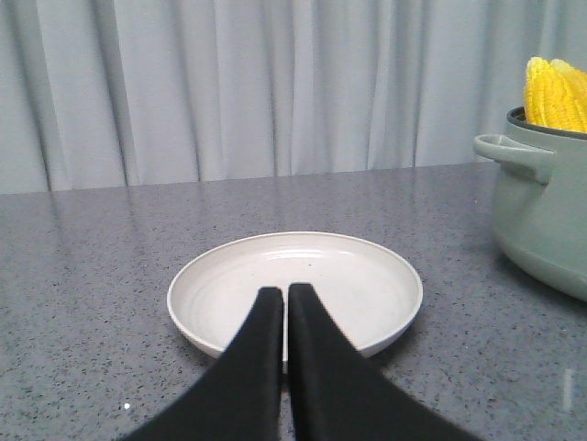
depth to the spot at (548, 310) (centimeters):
35.5
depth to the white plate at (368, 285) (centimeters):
38.6
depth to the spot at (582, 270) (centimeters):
32.5
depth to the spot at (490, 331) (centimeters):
33.3
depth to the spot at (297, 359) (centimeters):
9.0
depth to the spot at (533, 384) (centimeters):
28.1
